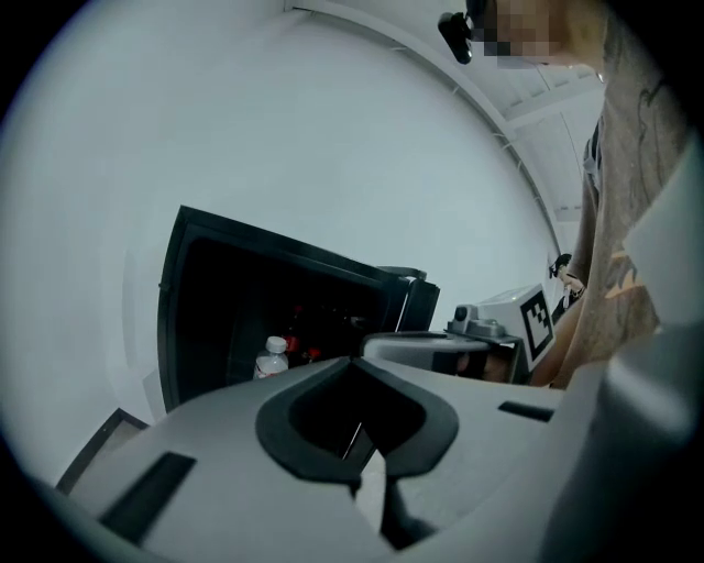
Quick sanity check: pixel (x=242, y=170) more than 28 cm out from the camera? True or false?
true
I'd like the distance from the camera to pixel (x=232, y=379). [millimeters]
422 mm
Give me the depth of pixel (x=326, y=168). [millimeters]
525 mm
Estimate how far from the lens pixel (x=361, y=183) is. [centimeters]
55.7 cm
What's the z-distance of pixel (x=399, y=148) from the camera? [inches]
24.0 in
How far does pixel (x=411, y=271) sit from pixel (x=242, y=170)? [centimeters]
61.2 cm
